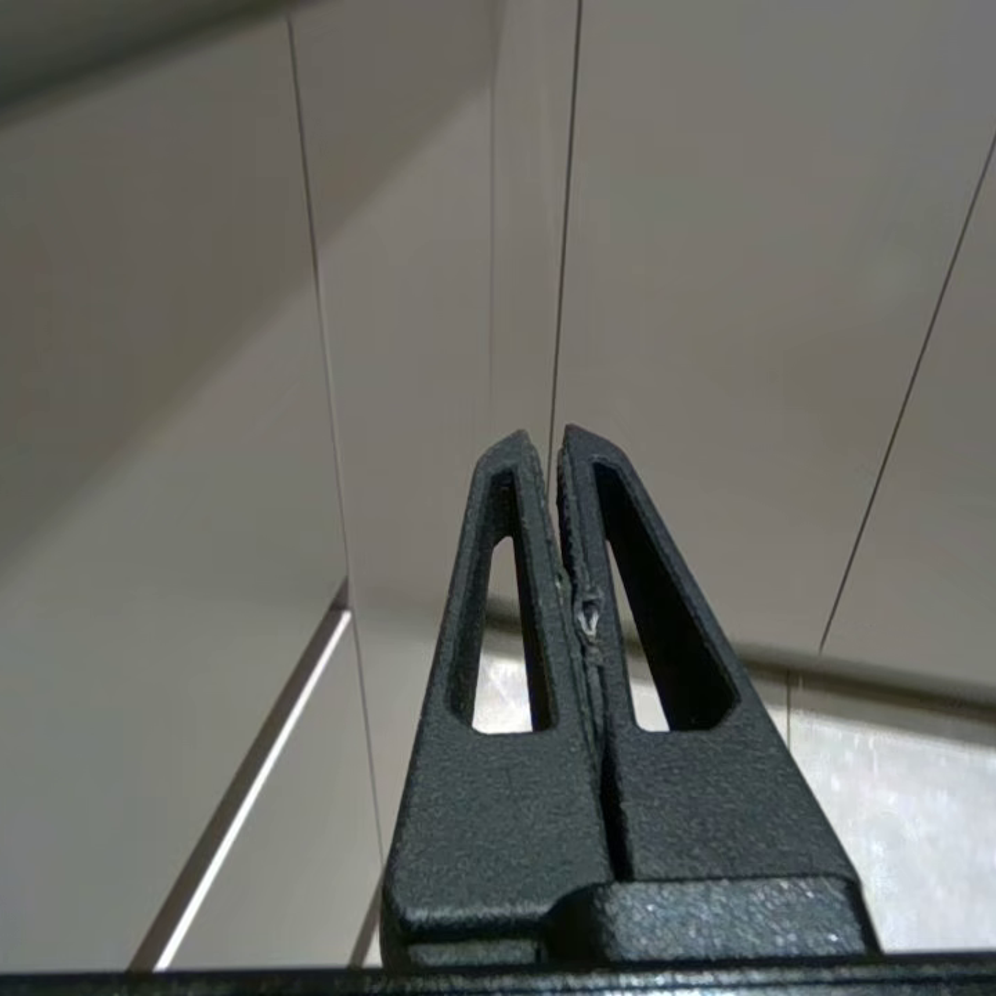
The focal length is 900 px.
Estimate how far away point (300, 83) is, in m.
0.40
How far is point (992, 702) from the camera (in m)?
1.06
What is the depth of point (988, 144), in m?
0.66
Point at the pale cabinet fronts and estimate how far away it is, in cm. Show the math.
Position in the image: (726, 277)
Opposite edges: (565, 209), (927, 332)
Apparent size = √((927 - 565)² + (332 - 209)²) = 382 px
Real size ≈ 32.3 cm
Distance from the camera = focal length · real size / apparent size = 900 · 32.3 / 382 = 76.1 cm
